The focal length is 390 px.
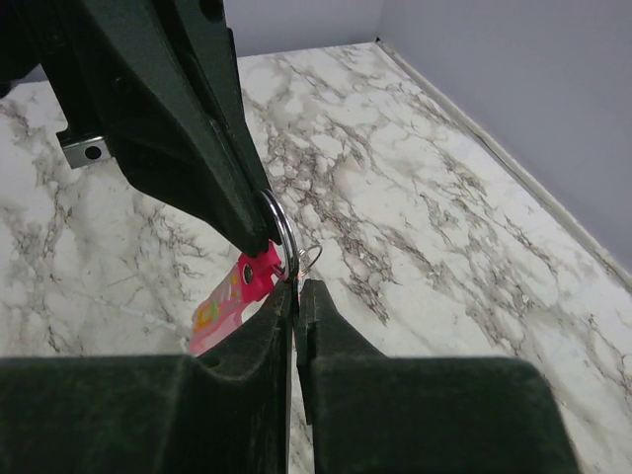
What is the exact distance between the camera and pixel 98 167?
496 millimetres

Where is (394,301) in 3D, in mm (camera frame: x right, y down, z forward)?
(87, 71, 439)

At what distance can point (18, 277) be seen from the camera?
39.3cm

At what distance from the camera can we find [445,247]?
0.50 meters

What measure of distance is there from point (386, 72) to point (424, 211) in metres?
0.35

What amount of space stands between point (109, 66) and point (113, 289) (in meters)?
0.32

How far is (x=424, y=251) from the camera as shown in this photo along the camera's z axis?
19.28 inches

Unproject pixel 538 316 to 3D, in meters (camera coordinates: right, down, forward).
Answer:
(0.261, 0.092, 0.455)

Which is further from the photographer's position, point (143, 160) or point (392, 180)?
point (392, 180)

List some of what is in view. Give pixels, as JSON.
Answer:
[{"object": "keyring", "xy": [222, 307]}]

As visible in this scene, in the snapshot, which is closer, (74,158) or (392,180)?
(74,158)

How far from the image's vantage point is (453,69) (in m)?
0.71

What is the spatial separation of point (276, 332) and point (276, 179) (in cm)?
44.9

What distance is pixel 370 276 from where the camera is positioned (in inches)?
17.93

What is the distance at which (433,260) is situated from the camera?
48.3 cm

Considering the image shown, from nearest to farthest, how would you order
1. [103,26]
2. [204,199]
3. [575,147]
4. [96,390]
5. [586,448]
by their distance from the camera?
[96,390] → [103,26] → [204,199] → [586,448] → [575,147]

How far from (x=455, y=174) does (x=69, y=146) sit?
0.54 meters

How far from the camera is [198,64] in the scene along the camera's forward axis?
12.5cm
